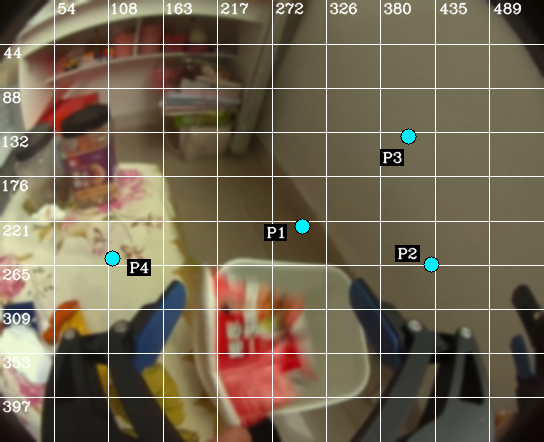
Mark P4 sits 25 centimeters from the camera.
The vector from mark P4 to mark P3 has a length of 61 centimeters.
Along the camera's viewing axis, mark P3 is 36 centimeters out.
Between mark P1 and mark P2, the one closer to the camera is mark P2.
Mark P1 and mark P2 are 48 centimeters apart.
